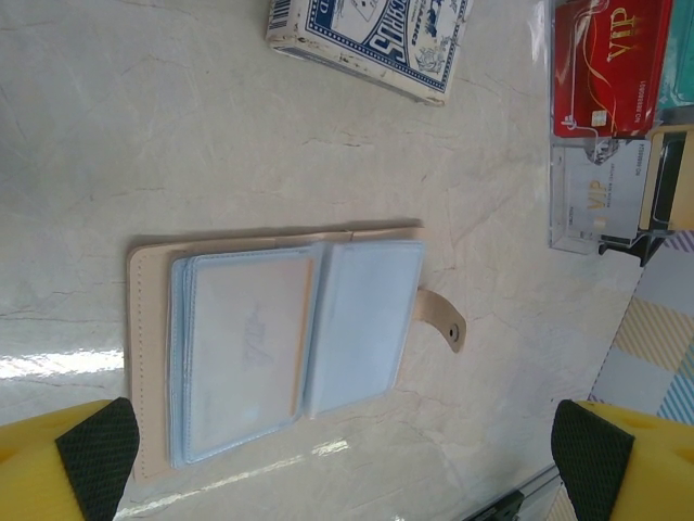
| depth margin pixel (x=440, y=420) over pixel (x=635, y=453) | 279 millimeters. |
| pixel (x=195, y=346) distance from viewpoint | 168 millimeters. |
| pixel (x=301, y=355) z distance from camera | 206 millimeters. |
